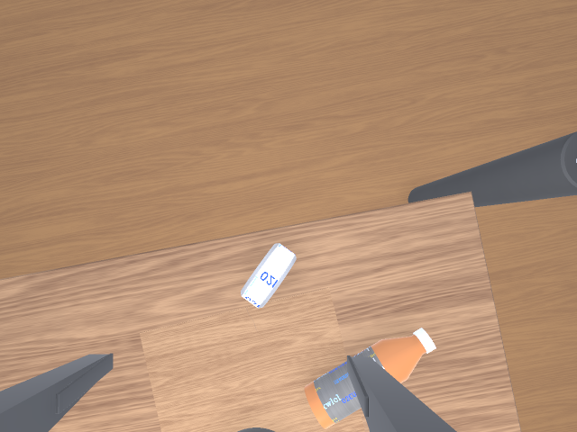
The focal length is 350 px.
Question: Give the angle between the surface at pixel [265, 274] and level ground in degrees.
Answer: 6

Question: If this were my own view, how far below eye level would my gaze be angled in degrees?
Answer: 87

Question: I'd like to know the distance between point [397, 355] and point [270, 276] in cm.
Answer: 19.2

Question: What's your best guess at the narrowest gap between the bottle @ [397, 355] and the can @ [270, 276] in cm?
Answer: 12.4

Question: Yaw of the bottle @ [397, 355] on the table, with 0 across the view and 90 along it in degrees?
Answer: 32

